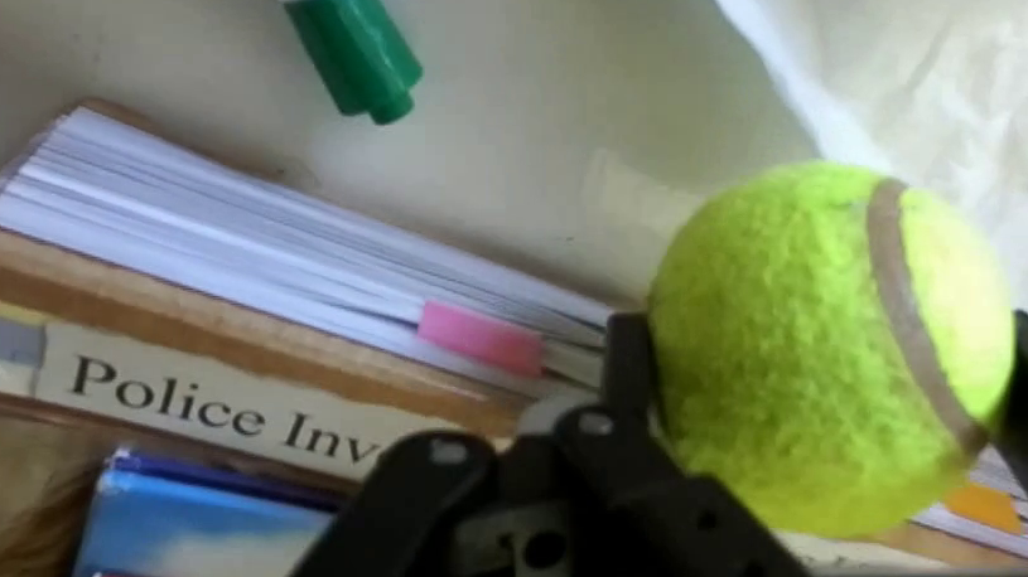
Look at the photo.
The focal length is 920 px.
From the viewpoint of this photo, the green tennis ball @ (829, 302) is 135 mm away.
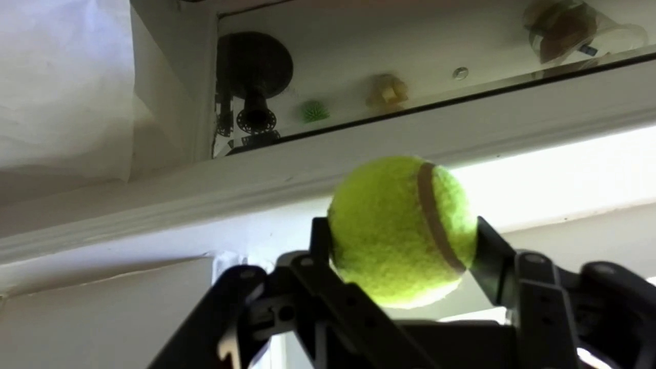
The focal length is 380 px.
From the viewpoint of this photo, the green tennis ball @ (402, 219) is 135 mm away.
